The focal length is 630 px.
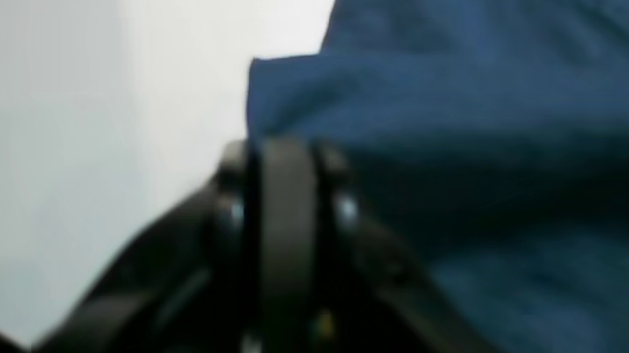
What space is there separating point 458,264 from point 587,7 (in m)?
0.08

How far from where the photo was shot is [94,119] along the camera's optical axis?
17.3cm

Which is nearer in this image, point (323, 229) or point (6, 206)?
point (323, 229)

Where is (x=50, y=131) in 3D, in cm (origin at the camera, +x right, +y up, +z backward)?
(-7.4, 1.2, -17.2)

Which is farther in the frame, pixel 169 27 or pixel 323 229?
pixel 169 27

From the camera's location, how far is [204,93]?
0.18m

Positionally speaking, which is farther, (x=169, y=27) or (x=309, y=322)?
(x=169, y=27)

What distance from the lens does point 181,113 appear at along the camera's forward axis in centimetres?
17.5

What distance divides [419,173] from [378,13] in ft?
0.17

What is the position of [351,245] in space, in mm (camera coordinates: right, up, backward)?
(5, -10, -89)

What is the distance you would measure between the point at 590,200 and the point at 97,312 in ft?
0.45

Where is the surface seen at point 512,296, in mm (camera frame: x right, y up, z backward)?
(52, -32, -170)

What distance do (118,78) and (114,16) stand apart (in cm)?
1.9

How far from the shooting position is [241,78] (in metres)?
0.18

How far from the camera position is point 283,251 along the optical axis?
9.4 cm

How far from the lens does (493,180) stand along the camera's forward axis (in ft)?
0.54

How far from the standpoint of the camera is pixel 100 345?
67 mm

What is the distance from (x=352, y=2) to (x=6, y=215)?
11.3cm

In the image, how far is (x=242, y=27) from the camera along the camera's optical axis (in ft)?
0.59

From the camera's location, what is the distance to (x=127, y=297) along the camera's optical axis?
0.08 m

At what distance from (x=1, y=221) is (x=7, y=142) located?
2.2cm
